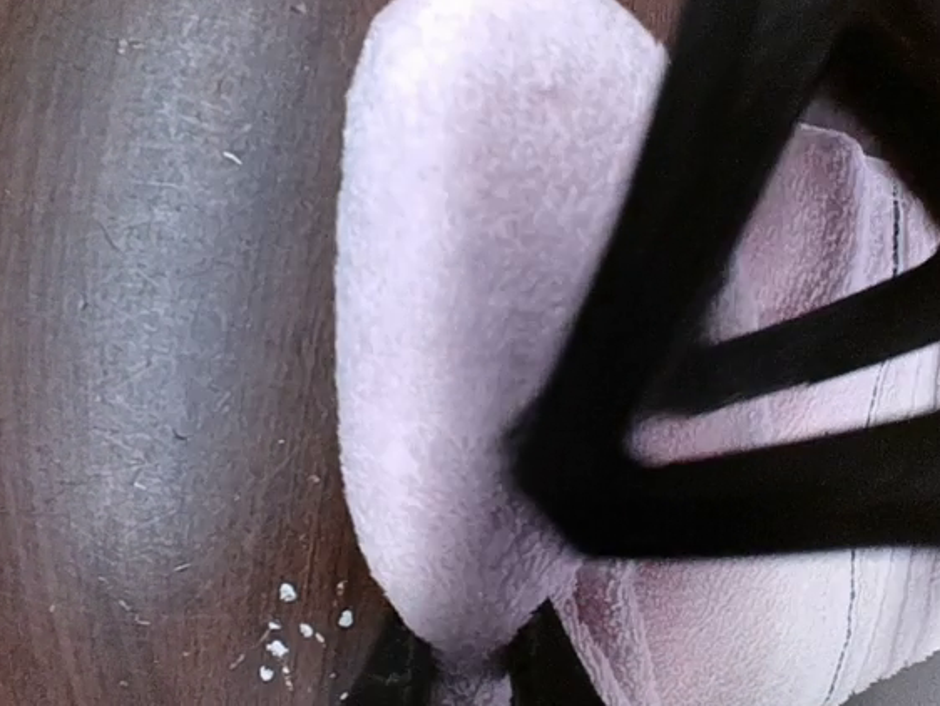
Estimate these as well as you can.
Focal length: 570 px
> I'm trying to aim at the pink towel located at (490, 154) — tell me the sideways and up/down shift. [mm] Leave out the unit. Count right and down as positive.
2, -76
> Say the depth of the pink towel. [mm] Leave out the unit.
66
